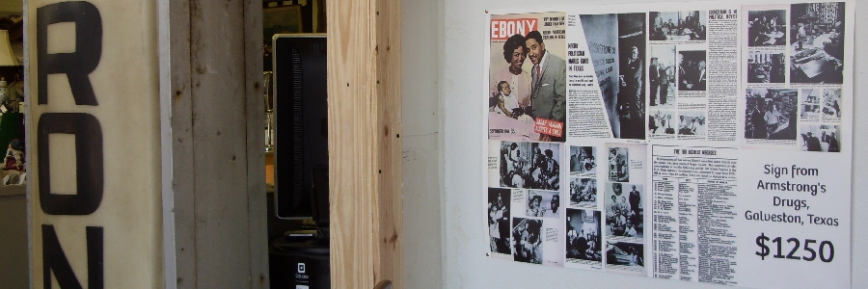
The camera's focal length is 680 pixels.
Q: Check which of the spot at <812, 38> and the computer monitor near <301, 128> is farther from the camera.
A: computer monitor near <301, 128>
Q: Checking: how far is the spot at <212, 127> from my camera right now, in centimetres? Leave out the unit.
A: 110
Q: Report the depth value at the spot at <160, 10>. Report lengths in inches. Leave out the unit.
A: 40
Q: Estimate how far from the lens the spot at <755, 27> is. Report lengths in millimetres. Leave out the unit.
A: 890
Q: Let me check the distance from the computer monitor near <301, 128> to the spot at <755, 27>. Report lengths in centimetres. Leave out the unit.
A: 72
